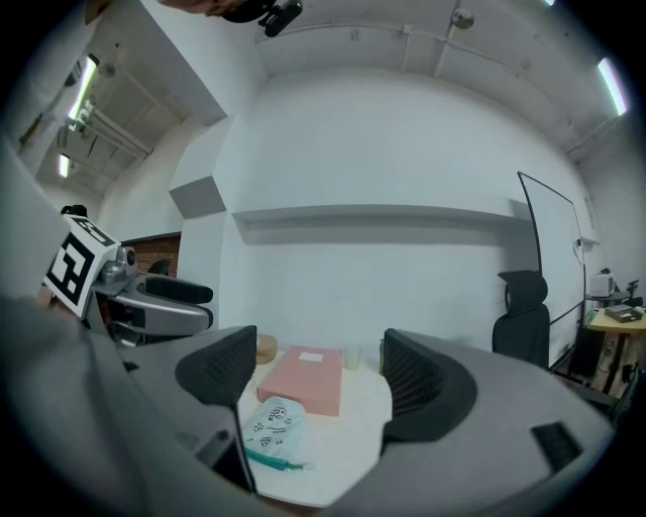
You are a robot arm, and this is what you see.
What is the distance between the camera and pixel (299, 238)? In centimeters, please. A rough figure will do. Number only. 84
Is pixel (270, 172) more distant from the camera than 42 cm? Yes
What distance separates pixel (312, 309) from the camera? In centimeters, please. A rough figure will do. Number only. 78
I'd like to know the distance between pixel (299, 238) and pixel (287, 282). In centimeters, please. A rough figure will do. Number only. 25
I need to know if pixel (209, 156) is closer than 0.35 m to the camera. No
